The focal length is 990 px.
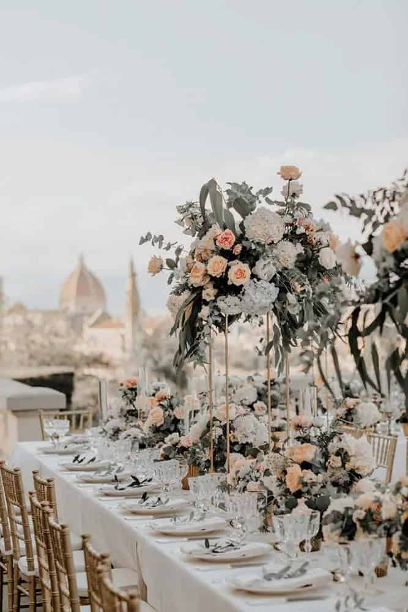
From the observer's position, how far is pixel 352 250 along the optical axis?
238 centimetres

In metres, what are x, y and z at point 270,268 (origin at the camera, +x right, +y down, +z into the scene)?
(0.24, -0.13, 3.51)

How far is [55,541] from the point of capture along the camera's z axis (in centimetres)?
311

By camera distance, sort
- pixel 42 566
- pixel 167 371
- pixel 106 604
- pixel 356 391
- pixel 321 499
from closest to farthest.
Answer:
pixel 106 604, pixel 321 499, pixel 42 566, pixel 356 391, pixel 167 371

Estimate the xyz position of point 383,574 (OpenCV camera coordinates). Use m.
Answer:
(0.48, 0.72, 2.66)

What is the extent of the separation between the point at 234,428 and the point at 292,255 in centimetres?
77

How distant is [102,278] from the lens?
1852 centimetres

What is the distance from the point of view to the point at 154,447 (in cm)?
449

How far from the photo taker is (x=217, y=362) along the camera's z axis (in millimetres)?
16453

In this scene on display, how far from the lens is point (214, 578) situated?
9.00 feet

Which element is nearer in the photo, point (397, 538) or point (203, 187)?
point (397, 538)

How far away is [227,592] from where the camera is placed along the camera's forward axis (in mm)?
2605

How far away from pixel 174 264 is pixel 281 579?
148cm

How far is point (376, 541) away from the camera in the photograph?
2346 millimetres

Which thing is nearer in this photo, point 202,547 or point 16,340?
point 202,547

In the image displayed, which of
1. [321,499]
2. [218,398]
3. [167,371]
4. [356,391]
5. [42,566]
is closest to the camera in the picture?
[321,499]

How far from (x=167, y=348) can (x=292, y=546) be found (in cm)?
1509

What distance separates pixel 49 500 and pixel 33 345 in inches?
557

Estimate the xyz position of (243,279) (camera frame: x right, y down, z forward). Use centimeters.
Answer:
(14, -9, 348)

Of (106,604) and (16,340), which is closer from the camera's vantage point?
(106,604)

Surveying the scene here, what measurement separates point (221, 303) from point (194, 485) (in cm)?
65

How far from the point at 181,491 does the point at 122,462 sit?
2.43ft

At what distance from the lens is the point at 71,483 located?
15.0 ft
